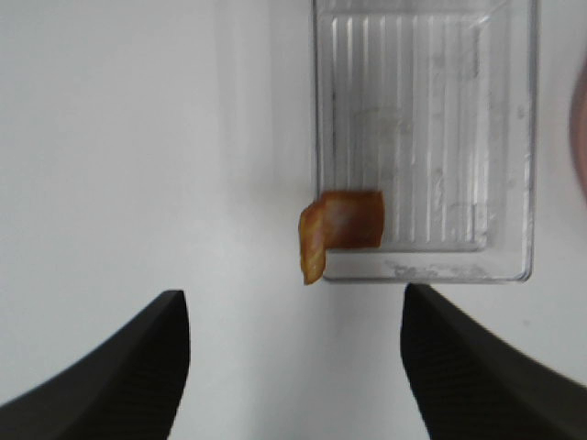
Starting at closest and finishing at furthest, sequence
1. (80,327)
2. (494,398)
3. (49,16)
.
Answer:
(494,398) → (49,16) → (80,327)

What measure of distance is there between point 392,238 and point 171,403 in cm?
24.7

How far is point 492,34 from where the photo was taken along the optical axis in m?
0.316

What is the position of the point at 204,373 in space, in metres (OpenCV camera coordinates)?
(-0.065, 0.129, 0.339)

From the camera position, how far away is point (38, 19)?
308 mm

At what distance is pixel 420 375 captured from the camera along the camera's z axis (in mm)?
107

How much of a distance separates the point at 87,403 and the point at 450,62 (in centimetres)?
31.2

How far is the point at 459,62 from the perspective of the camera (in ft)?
1.041

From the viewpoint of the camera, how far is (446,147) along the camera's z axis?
1.059ft

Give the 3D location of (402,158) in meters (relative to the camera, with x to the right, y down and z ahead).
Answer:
(0.079, -0.030, 0.323)

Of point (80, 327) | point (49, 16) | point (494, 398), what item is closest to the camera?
point (494, 398)

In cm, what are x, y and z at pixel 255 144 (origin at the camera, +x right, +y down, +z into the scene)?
(-2.6, -3.9, 32.0)

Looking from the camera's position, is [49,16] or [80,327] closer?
[49,16]

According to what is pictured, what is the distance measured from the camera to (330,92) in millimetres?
318

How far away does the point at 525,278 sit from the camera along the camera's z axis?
0.334 meters

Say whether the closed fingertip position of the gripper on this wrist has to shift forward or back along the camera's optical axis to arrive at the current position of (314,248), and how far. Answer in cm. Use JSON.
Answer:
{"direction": "forward", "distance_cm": 12.9}

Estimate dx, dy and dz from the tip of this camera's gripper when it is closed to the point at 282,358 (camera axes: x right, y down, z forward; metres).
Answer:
(-0.007, 0.087, 0.218)

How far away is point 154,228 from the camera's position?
1.066 ft

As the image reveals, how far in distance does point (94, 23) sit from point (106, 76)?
0.117 ft

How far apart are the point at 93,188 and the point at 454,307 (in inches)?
11.10

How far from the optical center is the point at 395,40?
0.315 meters

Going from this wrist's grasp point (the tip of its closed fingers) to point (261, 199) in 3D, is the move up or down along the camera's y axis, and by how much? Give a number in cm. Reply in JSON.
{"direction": "up", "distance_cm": 3.2}

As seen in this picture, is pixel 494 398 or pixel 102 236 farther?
pixel 102 236

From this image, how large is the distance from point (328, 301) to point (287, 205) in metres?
0.077

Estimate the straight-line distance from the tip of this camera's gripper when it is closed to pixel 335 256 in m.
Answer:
0.212

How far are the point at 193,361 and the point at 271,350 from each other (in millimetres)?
58
